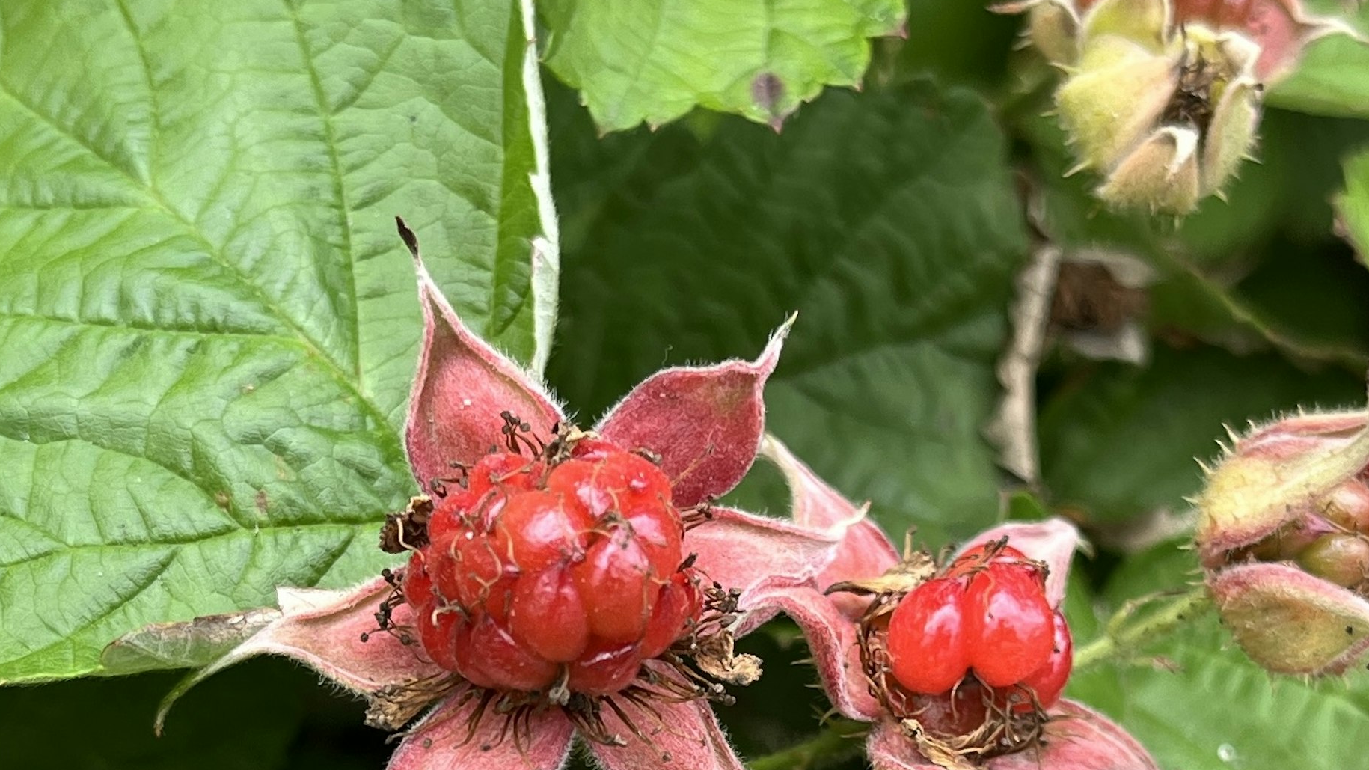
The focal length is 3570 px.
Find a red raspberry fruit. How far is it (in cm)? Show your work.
Pixel: (553, 571)
Edge pixels: (404, 602), (683, 545)
Apparent size = √((683 − 404)² + (602 − 545)²) = 285 px
Actual size ≈ 1.2 cm
Distance from the camera = focal length × actual size ÷ apparent size = 3570 × 1.2 ÷ 285 = 15.0 cm
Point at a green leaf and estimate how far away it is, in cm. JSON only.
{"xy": [148, 237], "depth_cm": 17.9}
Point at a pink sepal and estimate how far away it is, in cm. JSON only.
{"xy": [464, 392], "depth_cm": 16.2}
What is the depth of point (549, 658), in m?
0.153
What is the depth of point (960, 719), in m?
0.160
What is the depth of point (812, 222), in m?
0.195
